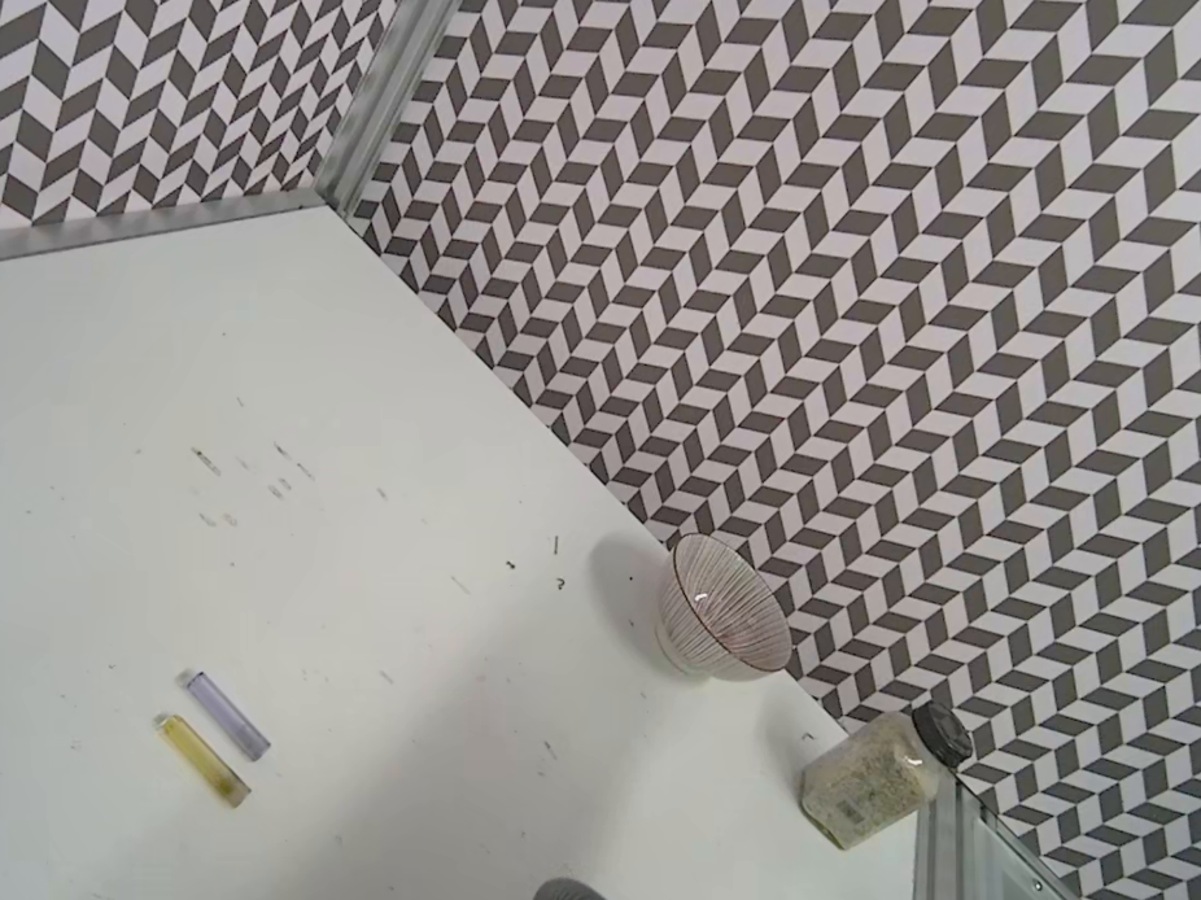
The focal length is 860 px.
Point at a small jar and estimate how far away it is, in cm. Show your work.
Location: (877, 778)
Edge pixels: (814, 822), (958, 720)
Apparent size = sqrt((958 - 814)^2 + (822 - 720)^2) = 176 px
Physical size ≈ 11.8 cm
Distance = focal length * physical size / apparent size = 860 * 11.8 / 176 = 57.7 cm
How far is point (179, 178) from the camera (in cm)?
63.0
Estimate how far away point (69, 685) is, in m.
0.382
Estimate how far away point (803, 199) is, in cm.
66.1
